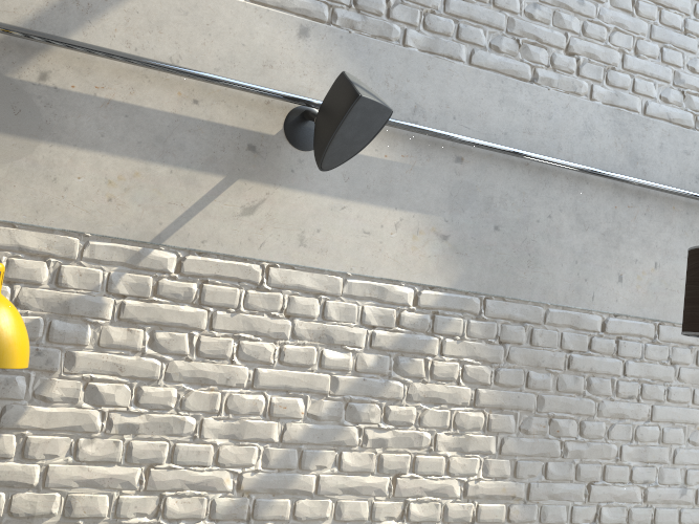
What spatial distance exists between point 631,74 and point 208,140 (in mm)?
1730

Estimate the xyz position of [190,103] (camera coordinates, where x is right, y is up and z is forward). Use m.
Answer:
(-0.47, 0.47, 2.75)

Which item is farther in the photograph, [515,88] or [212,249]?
[515,88]

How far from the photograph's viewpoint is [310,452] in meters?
2.92

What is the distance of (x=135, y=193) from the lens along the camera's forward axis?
2.68 meters

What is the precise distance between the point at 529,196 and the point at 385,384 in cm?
86

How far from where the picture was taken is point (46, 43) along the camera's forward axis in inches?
99.8

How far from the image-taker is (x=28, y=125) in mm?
2558

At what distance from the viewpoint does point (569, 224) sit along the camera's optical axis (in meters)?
3.37

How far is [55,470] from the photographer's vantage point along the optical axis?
259 centimetres

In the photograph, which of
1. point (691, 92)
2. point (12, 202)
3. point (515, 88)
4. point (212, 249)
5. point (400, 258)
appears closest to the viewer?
point (12, 202)

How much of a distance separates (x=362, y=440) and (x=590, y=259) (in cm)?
111

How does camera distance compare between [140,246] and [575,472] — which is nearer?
[140,246]

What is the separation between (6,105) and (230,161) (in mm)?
639

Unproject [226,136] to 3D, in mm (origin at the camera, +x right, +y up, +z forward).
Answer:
(-369, 379, 2803)

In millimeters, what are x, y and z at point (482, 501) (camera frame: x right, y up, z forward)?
(456, -816, 3207)

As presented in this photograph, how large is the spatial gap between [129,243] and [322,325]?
650 millimetres

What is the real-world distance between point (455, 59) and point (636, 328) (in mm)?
1251

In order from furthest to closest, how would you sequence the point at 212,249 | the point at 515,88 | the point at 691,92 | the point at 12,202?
the point at 691,92 → the point at 515,88 → the point at 212,249 → the point at 12,202

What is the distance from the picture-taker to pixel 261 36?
285 cm

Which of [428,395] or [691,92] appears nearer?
[428,395]

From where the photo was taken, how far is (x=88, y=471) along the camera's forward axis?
2.63 m

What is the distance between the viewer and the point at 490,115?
10.6 ft
